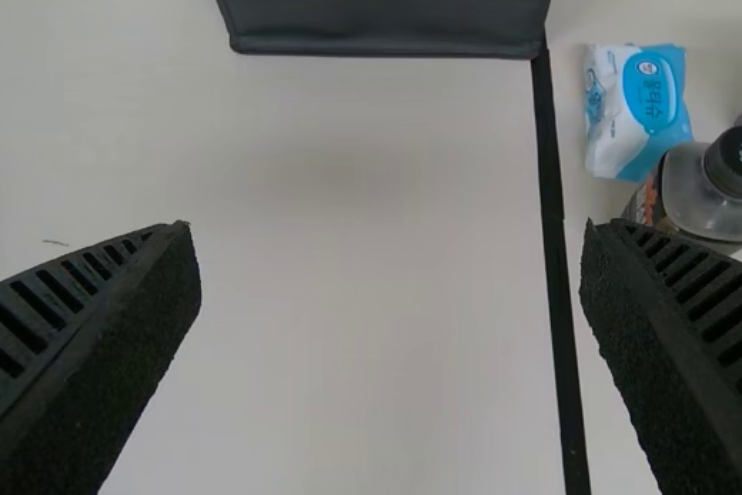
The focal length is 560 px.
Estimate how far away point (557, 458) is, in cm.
39.6
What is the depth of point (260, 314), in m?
0.437
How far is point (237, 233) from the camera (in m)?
0.466
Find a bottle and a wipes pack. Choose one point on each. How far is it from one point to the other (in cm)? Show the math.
Bottle: pixel (704, 194), depth ≈ 33.5 cm
Wipes pack: pixel (637, 114), depth ≈ 45.7 cm
Offset across the image ≈ 6.7 cm
Depth offset = 45.7 - 33.5 = 12.2 cm
Straight-line distance = sqrt(offset across the image^2 + depth offset^2) = sqrt(6.7^2 + 12.2^2) = 13.9 cm
